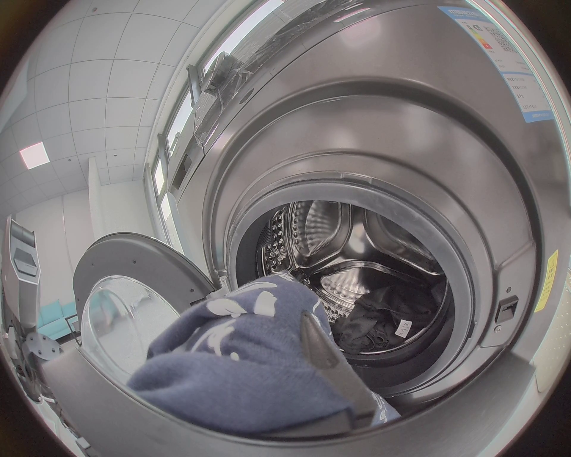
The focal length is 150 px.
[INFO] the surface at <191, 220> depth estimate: 11 in
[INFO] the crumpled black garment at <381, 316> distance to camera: 9 in
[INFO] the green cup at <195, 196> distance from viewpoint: can't see any green cup
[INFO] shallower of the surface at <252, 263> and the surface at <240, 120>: the surface at <240, 120>
